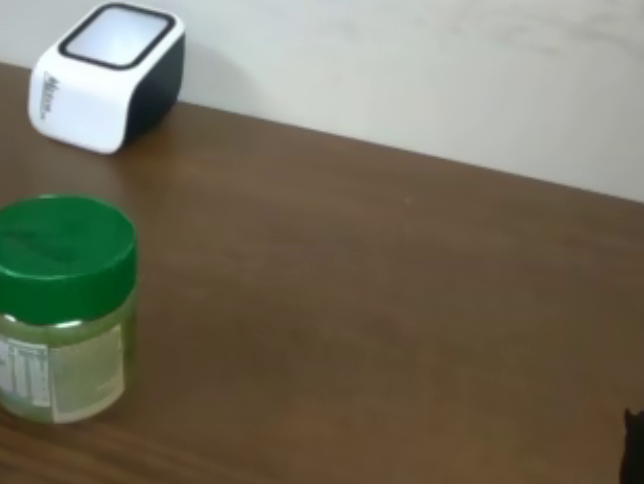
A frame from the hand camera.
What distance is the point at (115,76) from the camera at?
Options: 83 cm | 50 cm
50 cm
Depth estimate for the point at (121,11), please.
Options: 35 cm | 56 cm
56 cm
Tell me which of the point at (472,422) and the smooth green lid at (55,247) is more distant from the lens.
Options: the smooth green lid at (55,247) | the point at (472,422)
the point at (472,422)
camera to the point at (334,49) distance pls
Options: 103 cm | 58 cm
58 cm
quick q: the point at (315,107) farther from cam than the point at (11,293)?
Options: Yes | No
Yes
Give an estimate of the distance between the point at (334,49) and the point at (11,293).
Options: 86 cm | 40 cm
40 cm
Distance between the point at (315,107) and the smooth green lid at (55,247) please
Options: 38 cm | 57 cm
38 cm
